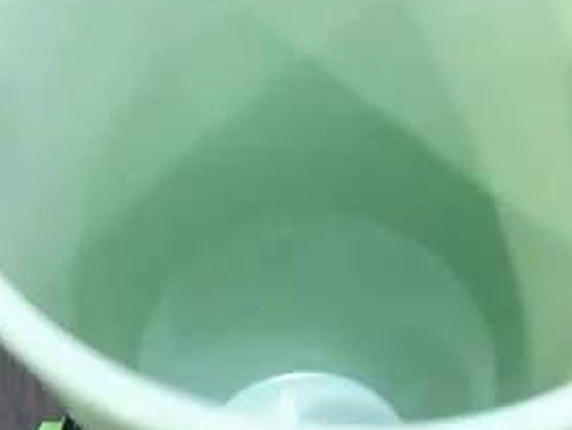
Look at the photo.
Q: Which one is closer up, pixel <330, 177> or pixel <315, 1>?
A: Pixel <315, 1>.
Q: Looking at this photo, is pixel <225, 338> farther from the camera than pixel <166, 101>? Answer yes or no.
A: Yes.
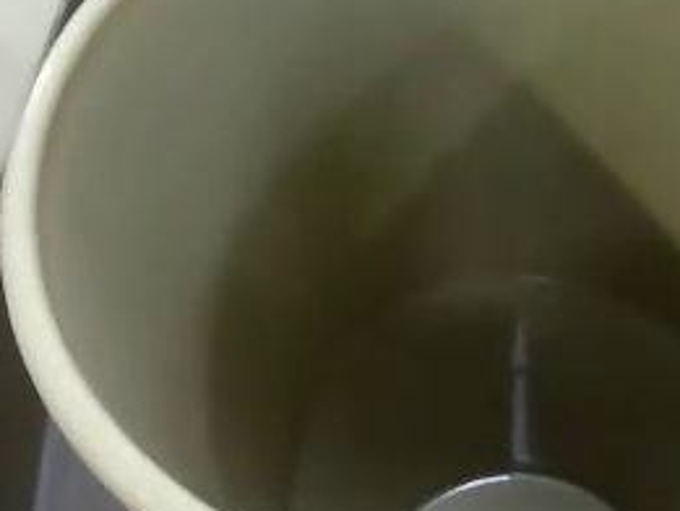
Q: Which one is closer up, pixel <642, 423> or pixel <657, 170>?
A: Pixel <657, 170>.
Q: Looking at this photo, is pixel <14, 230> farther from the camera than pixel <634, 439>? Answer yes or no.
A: No.
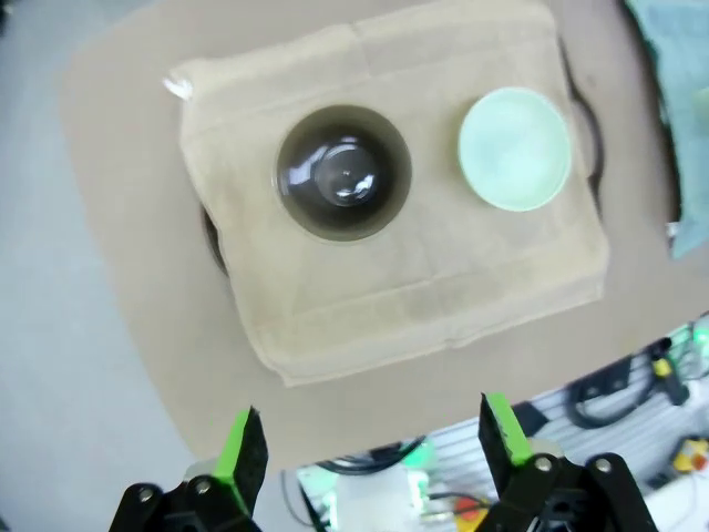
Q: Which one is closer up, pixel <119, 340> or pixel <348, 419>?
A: Pixel <348, 419>.
